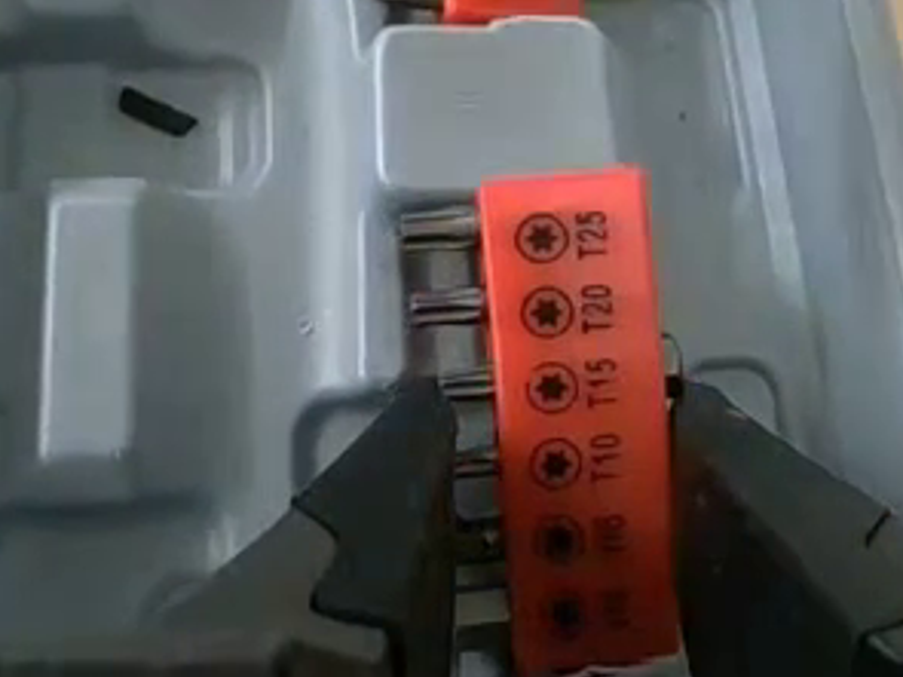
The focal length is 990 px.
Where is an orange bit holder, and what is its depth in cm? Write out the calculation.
Position in the image: (567, 402)
Opposite edges: (563, 173), (599, 662)
Size in the image = √((599 - 563)² + (662 - 173)²) = 490 px
Physical size ≈ 4.7 cm
Distance = focal length · physical size / size in the image = 990 · 4.7 / 490 = 9.5 cm
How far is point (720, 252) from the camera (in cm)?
12.5
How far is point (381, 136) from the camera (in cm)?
11.0
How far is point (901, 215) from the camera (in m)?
0.118
